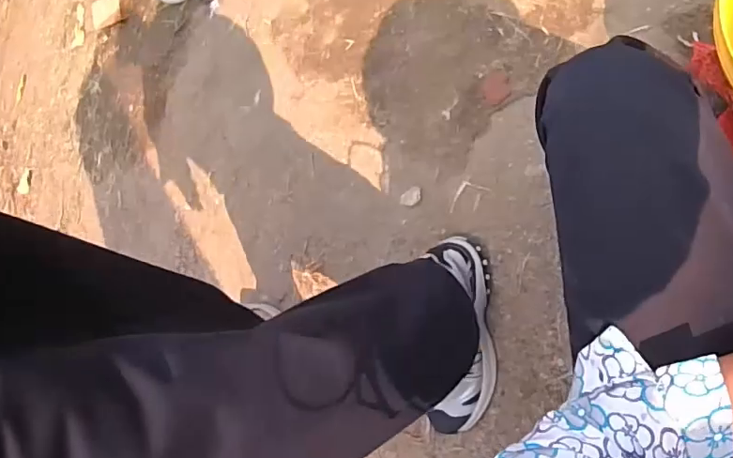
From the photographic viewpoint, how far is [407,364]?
0.606 meters

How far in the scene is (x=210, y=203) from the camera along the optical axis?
1.389 m

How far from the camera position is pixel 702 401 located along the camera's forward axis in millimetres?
246

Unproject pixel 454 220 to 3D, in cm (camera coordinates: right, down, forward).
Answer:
(13.5, -1.3, 87.6)

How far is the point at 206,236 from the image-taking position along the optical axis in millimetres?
1398

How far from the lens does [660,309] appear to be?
28.5 cm

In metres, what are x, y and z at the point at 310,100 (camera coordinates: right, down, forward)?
(-0.125, -0.260, 1.189)

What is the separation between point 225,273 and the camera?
1302mm

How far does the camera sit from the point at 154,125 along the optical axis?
170.2 centimetres

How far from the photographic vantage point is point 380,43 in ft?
3.514

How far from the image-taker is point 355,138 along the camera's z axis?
1071 millimetres

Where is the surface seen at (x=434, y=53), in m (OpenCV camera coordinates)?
(0.106, -0.305, 0.980)
